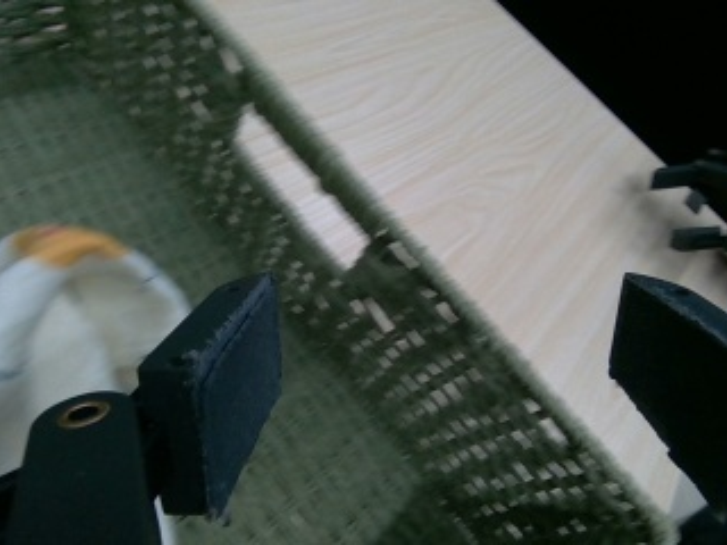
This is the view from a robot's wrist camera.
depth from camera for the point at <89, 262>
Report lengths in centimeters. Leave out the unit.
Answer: 15
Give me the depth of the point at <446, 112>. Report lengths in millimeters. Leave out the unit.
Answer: 447
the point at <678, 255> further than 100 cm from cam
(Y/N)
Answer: N
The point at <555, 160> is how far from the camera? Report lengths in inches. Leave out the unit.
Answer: 19
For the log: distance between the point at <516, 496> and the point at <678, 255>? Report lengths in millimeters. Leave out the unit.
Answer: 387
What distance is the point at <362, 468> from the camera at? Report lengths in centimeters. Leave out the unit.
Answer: 25
